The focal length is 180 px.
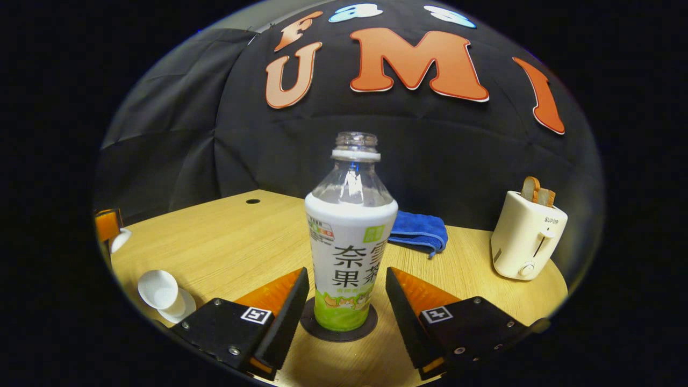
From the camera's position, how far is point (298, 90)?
475 millimetres

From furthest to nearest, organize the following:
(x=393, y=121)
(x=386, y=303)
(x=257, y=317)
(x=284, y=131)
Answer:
1. (x=284, y=131)
2. (x=393, y=121)
3. (x=386, y=303)
4. (x=257, y=317)

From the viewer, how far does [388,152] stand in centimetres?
43.1

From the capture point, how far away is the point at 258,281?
0.214 m

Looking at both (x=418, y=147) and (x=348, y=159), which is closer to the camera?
(x=348, y=159)

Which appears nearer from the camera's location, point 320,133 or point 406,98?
point 406,98

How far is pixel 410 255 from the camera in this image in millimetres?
305

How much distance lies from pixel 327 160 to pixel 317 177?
0.247 feet

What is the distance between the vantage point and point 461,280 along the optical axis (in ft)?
0.698

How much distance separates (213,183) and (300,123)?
0.556 meters

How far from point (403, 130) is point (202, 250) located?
1.874ft

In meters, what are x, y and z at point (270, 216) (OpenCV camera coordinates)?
(-0.215, 0.062, 0.459)

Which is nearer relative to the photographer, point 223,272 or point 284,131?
point 223,272

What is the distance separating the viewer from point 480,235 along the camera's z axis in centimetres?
35.8

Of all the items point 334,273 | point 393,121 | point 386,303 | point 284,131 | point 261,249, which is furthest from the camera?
point 284,131

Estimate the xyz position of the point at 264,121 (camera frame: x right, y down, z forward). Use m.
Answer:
(-0.313, -0.338, 0.558)

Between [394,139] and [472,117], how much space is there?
0.226 m

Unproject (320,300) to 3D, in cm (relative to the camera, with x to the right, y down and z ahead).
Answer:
(-2.2, 10.5, 12.9)

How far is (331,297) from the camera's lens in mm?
117

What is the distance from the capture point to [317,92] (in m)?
0.454

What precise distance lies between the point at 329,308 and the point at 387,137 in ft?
1.419

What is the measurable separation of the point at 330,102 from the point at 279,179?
14.45 inches

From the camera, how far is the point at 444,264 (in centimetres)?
26.5
